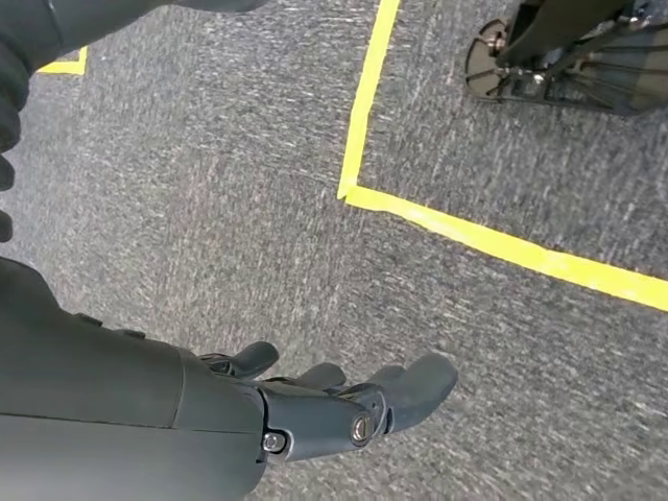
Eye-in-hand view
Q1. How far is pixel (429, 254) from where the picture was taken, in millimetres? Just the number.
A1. 511

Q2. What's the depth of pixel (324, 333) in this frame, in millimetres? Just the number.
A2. 587

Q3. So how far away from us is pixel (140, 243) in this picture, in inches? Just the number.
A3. 31.7

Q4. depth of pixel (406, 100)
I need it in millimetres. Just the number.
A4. 525

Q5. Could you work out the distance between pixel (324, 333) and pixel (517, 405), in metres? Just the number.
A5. 0.240

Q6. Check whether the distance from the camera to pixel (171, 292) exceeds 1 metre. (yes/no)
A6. no

